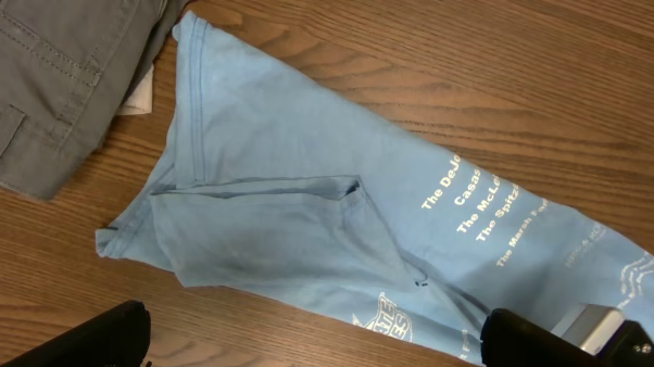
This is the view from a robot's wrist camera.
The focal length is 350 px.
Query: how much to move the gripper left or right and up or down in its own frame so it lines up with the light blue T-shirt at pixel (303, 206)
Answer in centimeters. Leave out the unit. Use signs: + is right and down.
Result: -1.2, 6.8
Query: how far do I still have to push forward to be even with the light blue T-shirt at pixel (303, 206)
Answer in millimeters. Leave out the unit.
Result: 195
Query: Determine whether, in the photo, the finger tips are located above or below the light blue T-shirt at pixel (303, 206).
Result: below
